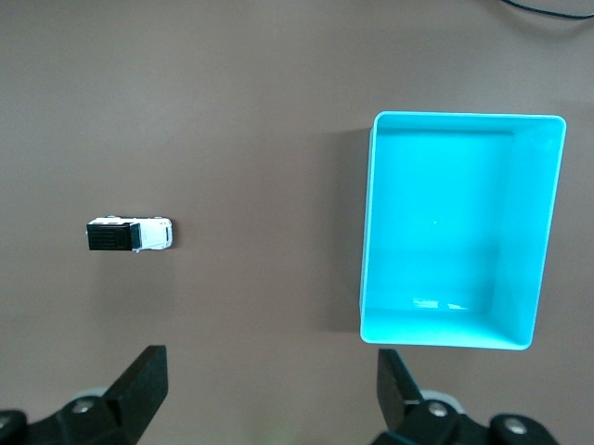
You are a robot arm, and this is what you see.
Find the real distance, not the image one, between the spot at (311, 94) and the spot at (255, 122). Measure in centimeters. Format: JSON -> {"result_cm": 9.7}
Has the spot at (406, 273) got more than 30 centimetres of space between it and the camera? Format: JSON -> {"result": true}
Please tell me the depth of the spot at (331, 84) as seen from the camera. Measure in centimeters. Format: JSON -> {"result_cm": 54.5}
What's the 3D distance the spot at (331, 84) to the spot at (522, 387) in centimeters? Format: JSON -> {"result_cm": 60.8}
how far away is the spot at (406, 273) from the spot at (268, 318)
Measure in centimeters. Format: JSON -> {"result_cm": 24.6}
